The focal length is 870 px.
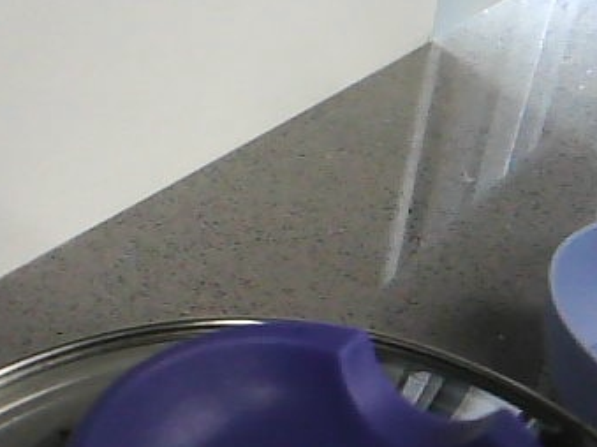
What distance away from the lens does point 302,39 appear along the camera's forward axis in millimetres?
570

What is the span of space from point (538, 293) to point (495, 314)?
3.5 cm

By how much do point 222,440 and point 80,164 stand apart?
354 mm

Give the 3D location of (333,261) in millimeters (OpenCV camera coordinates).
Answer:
(19, 20, 466)

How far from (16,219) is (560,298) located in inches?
10.07

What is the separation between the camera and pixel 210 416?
103mm

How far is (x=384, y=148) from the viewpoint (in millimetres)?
572

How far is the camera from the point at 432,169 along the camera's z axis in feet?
1.833

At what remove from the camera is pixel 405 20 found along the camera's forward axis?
69.2 cm

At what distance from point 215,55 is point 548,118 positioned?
274mm

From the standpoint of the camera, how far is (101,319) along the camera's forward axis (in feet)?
1.322

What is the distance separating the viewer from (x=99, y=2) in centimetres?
40.3

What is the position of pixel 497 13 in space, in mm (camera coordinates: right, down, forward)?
(187, -198, 818)

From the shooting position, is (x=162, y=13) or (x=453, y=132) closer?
(x=162, y=13)

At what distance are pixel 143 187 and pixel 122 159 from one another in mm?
29

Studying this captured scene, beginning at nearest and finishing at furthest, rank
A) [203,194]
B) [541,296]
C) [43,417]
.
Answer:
[43,417]
[541,296]
[203,194]

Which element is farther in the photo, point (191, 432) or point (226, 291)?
point (226, 291)

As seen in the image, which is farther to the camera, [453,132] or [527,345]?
[453,132]

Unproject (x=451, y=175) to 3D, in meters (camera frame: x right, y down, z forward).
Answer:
(0.099, -0.031, 0.556)

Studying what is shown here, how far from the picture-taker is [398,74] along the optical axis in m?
0.671

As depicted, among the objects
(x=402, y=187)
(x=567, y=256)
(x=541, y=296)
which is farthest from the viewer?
(x=402, y=187)

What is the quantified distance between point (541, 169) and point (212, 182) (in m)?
0.221

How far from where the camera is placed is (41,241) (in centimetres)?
43.6
